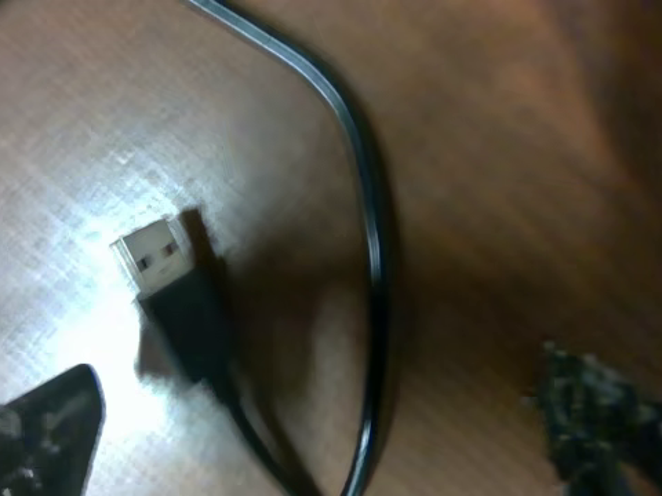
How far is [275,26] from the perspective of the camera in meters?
0.09

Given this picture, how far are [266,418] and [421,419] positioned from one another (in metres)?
0.04

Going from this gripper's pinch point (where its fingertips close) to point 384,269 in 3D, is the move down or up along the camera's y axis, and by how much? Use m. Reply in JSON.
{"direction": "up", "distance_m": 0.030}

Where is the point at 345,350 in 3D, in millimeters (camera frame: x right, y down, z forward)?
(3, 23, 100)

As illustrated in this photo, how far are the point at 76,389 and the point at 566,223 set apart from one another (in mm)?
102

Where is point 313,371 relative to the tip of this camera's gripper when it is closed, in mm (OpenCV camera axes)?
(1, -6, 7)

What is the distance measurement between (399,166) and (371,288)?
26 mm

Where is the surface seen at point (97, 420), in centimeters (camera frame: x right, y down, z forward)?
(-5.0, 3.7, 9.3)

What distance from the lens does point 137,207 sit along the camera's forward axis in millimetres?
97

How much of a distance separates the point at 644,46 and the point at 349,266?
68mm

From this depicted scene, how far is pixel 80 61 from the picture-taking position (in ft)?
0.30

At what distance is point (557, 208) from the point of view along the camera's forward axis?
0.09 meters

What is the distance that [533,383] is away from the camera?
9.9 centimetres

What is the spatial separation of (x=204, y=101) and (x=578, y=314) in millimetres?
89

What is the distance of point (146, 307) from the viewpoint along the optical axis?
94 mm

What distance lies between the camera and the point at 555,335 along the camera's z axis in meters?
0.10

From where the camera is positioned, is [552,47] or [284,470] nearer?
[552,47]

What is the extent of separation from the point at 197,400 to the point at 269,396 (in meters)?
0.02

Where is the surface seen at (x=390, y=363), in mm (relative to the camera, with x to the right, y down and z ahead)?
(13, 26, 100)

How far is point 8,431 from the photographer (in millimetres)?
67

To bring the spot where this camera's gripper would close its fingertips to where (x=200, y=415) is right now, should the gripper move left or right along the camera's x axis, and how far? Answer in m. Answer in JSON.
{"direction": "left", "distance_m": 0.026}

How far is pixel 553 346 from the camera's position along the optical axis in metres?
0.10

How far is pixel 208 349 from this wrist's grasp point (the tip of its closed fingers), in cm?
2.5
